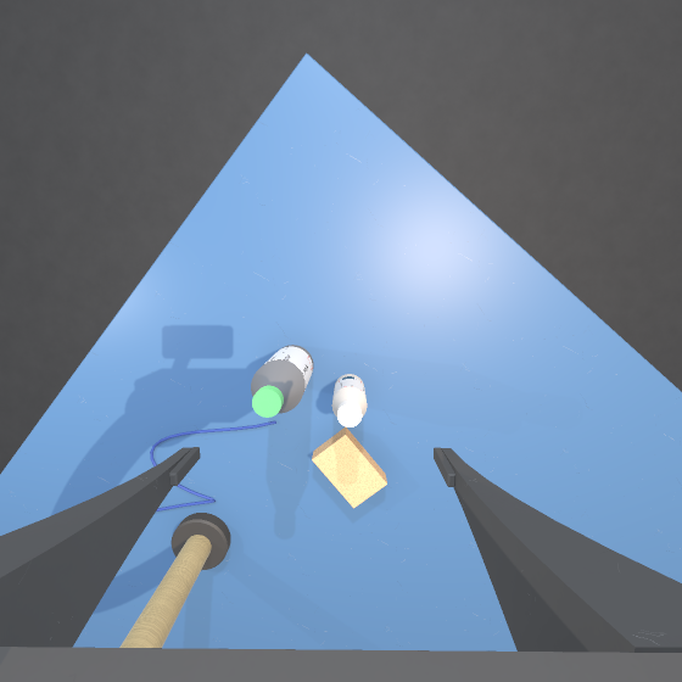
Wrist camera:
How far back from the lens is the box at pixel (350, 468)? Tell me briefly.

Around 52.7 cm.

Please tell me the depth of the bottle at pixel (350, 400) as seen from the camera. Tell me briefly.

Roughly 44.2 cm.

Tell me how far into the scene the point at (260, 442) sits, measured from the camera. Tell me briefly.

About 55.7 cm from the camera.

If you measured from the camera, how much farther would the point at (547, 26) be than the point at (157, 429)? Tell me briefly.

Around 45.5 cm, I think.

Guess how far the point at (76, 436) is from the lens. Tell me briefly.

Roughly 56.2 cm.

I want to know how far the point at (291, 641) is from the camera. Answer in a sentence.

The depth is 61.2 cm.

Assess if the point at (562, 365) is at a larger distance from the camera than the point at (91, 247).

No

